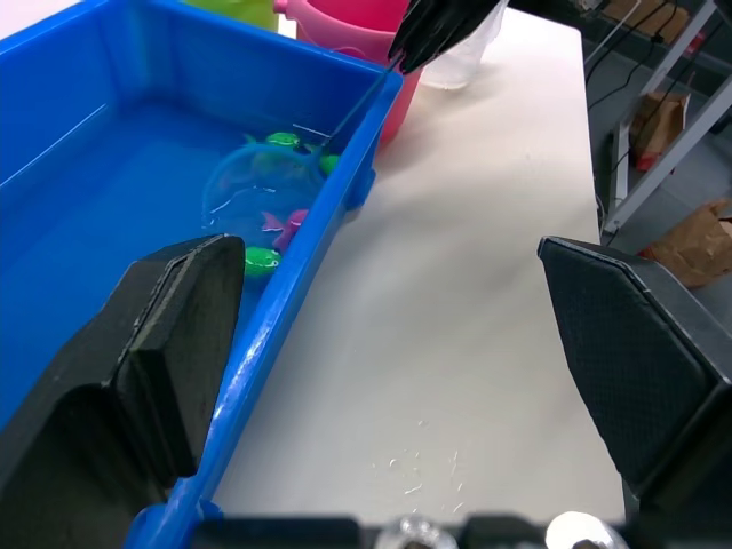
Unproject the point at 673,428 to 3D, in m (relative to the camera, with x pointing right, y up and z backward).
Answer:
(0.040, -0.020, -0.058)

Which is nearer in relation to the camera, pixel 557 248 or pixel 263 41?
pixel 557 248

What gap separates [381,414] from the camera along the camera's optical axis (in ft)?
0.65

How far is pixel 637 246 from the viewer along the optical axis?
137.1cm

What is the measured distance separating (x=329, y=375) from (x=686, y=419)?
0.16 metres

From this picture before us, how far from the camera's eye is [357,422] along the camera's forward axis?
0.638ft

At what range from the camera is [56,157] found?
245 mm

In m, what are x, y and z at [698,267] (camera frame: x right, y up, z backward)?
(0.866, 0.019, -1.148)

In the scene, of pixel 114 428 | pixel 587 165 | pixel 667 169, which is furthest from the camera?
pixel 667 169

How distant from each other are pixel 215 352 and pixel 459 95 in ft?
1.29

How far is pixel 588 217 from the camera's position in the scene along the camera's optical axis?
0.33 m

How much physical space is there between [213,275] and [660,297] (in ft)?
0.22

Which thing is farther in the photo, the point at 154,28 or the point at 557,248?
the point at 154,28

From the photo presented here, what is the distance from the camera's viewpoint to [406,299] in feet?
0.81

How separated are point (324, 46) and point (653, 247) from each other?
130.7 centimetres

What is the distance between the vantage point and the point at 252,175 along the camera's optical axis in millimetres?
254

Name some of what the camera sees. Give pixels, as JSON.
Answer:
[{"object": "net", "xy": [253, 190]}]

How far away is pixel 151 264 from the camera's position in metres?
0.07
